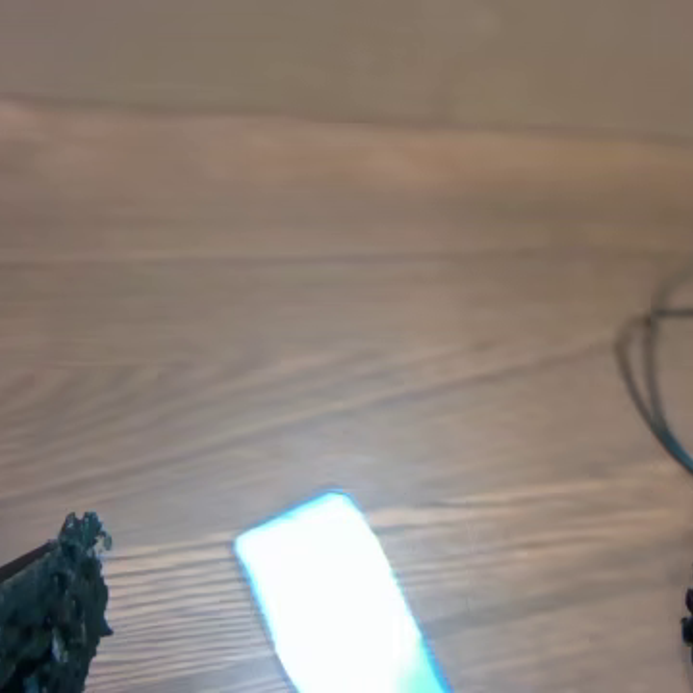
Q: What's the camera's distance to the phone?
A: approx. 366 mm
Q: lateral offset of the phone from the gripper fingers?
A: left 37 mm
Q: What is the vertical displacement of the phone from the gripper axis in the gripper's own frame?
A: down 236 mm
